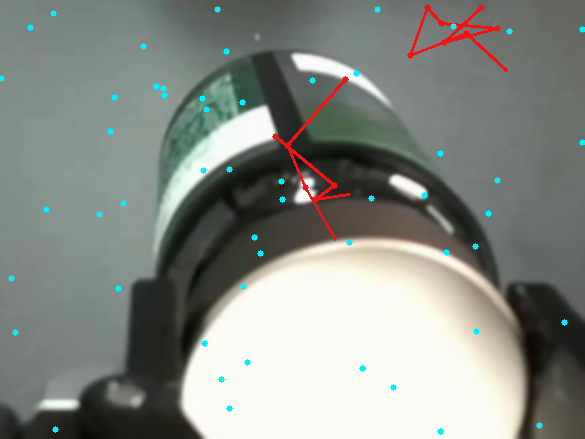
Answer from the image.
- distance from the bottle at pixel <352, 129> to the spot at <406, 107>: 20.9 cm
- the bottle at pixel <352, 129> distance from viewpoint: 18.9 cm
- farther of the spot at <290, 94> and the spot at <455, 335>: The spot at <290, 94>
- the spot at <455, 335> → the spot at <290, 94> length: 7.2 cm
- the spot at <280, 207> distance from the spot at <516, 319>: 4.1 cm
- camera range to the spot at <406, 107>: 39.4 cm
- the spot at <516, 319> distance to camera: 16.3 cm
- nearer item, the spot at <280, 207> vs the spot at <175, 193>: The spot at <280, 207>
